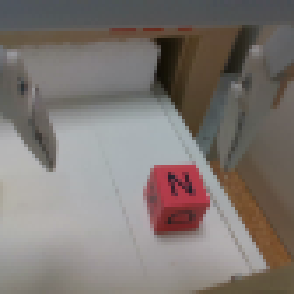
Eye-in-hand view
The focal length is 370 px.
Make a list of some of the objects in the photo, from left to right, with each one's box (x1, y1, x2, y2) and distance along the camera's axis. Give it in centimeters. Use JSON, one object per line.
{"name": "white foam block", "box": [21, 38, 161, 98], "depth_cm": 33.1}
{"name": "red letter cube", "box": [144, 164, 210, 231], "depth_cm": 24.8}

